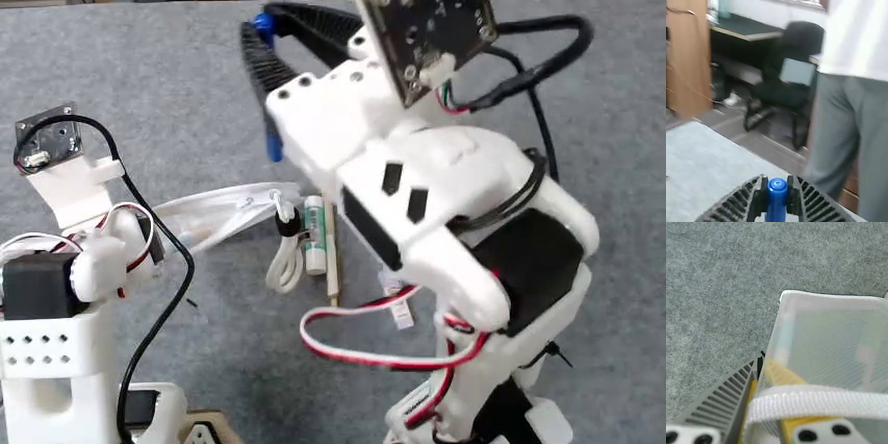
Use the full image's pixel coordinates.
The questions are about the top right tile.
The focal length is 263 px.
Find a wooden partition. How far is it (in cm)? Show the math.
Location: (686, 55)
Edge pixels: (666, 60), (710, 58)
Size in the image = sqrt((710 - 666)^2 + (60 - 58)^2) = 44 px
Physical size ≈ 27.0 cm
Distance from the camera = focal length * physical size / size in the image = 263 * 27.0 / 44 = 161.4 cm
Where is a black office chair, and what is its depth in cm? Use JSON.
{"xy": [779, 94], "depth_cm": 161.1}
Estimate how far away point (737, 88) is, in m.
2.229
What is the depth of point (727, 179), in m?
0.587
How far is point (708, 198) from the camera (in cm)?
53.7
